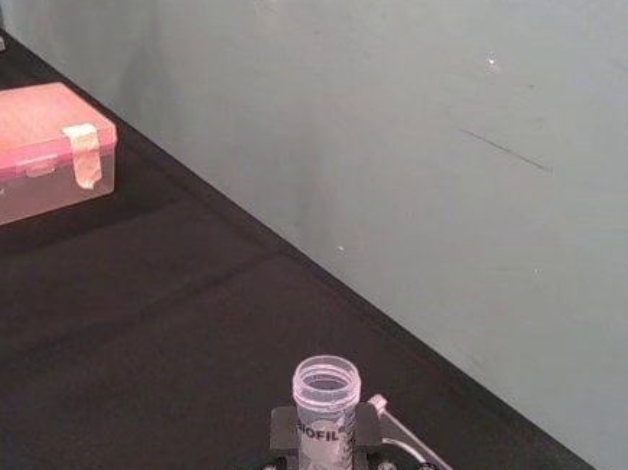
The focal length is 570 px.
(1) Does the camera see the test tube located at (324, 404) from a shorter distance than the pink lidded box located at (6, 150)? True or false?
Solution: true
(2) Between the spot at (338, 420) and the spot at (96, 59), which is nearer the lens?
Solution: Of the spot at (96, 59) and the spot at (338, 420), the one in front from the camera's view is the spot at (338, 420).
(3) Compute the norm of the vector from the test tube located at (324, 404) to the pink lidded box located at (6, 150).
Solution: The real-world distance between the test tube located at (324, 404) and the pink lidded box located at (6, 150) is approximately 28.1 centimeters.
(4) Along the camera's depth axis, how much farther is the spot at (615, 98) than the spot at (48, 268)?
Solution: The additional distance from the camera to the spot at (615, 98), beyond the spot at (48, 268), is 21.0 centimeters.
(5) Let me know the depth of the spot at (257, 372).
Solution: The range from the camera to the spot at (257, 372) is 30.4 centimeters.
(6) distance the spot at (615, 98) and the spot at (257, 372)
Solution: The spot at (615, 98) and the spot at (257, 372) sit about 45.0 centimeters from each other.
